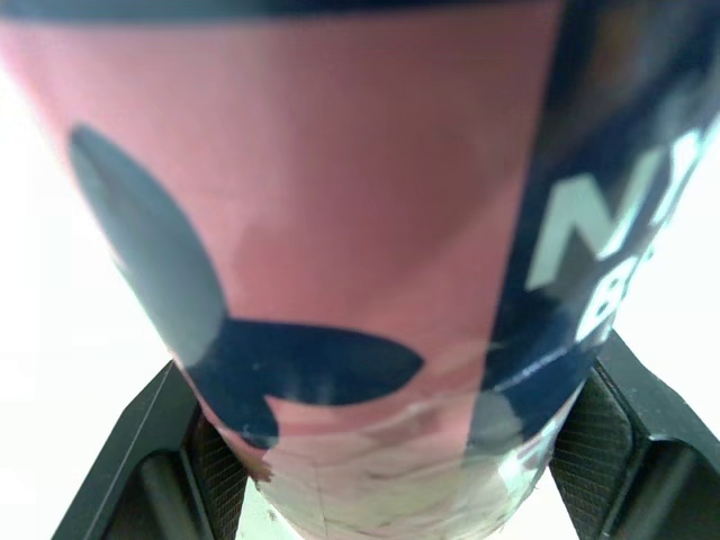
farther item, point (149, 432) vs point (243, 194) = Point (149, 432).
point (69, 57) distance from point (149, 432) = 4.8 centimeters.
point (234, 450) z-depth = 6.6 centimeters.
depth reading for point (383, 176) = 3.8 centimeters.
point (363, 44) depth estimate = 3.2 centimeters.
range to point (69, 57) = 3.6 centimeters.
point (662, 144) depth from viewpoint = 4.1 centimeters.
